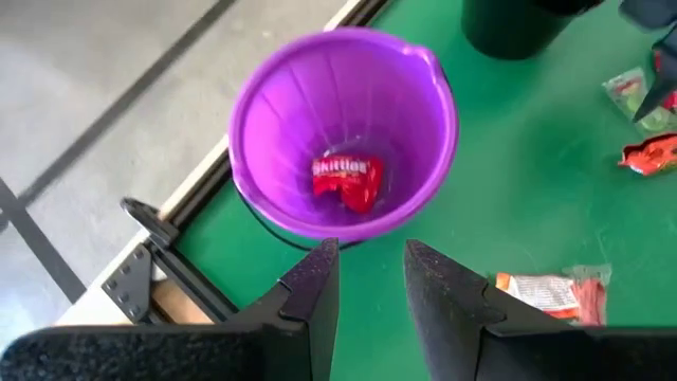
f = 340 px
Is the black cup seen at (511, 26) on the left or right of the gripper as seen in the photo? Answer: right
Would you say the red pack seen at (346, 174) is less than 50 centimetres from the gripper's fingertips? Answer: yes
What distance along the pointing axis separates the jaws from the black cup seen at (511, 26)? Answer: 10.8 inches
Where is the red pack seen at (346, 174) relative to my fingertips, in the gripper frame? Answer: 0.2 inches to the left / 1.8 inches down / 9.4 inches forward
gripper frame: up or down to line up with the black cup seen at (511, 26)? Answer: up
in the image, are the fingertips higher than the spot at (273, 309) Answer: yes
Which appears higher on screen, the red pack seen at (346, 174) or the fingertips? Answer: the red pack seen at (346, 174)
